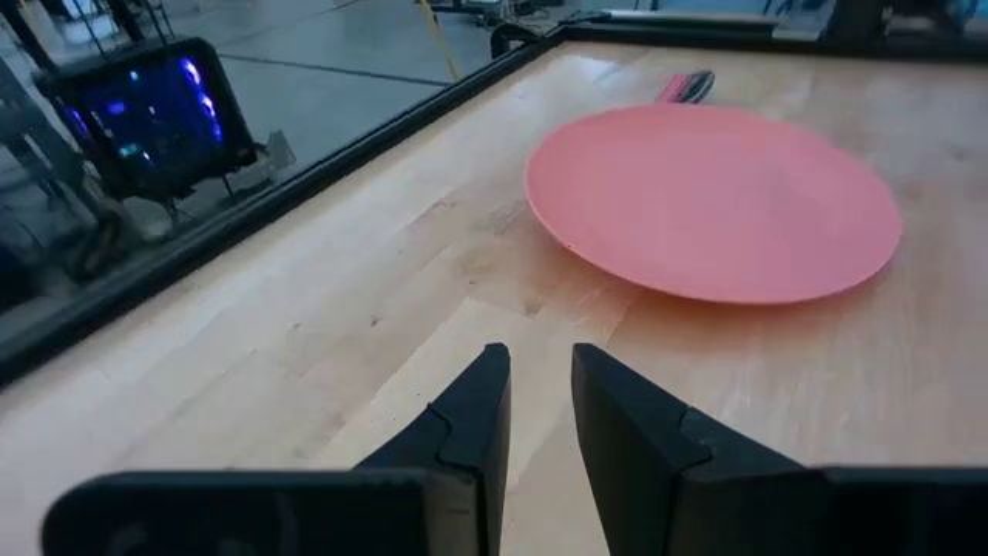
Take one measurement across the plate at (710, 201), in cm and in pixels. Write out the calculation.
True size ≈ 24.2 cm
Opposite edges: (525, 180), (901, 227)
Size in the image = √((901 − 525)² + (227 − 180)²) = 379 px
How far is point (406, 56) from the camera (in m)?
3.669
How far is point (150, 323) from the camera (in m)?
0.342
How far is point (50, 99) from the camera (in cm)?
170.1
